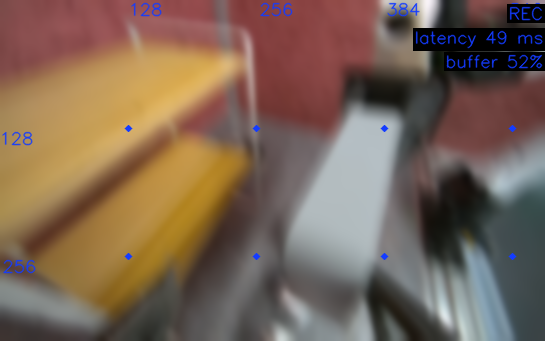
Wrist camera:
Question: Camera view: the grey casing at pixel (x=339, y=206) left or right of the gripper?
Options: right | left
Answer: right

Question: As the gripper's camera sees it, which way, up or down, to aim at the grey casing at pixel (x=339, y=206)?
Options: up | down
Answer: up

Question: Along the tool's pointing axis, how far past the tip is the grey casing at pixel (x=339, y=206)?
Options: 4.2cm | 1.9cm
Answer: 1.9cm

